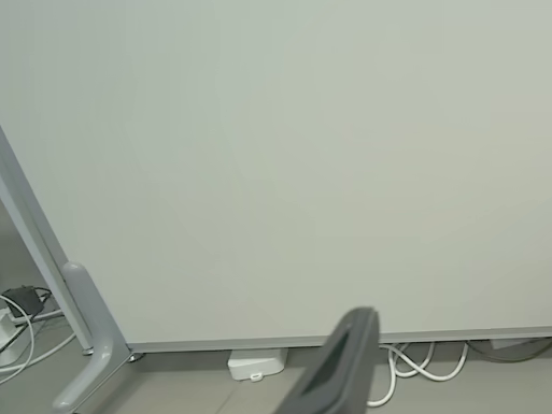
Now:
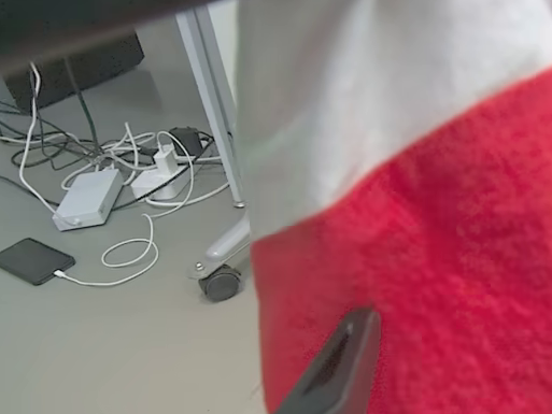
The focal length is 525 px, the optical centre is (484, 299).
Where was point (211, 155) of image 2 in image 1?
[51, 309]
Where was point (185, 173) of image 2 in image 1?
[24, 334]
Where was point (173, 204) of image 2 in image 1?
[14, 368]
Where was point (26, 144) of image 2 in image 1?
out of view
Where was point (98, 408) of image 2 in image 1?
out of view
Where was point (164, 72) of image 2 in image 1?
out of view
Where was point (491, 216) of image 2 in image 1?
moved
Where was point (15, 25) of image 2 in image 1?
on the gripper
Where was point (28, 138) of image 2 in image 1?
out of view
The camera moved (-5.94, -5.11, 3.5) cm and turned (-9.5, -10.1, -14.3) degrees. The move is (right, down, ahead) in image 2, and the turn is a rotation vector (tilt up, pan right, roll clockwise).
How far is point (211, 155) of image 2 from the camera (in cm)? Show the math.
Match in image 1: (51, 309)
Lens distortion: too large to triangulate
Estimated depth ≈ 126.0 cm
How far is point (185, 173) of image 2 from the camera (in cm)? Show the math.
Match in image 1: (24, 334)
Lens distortion: too large to triangulate
Estimated depth ≈ 118.3 cm
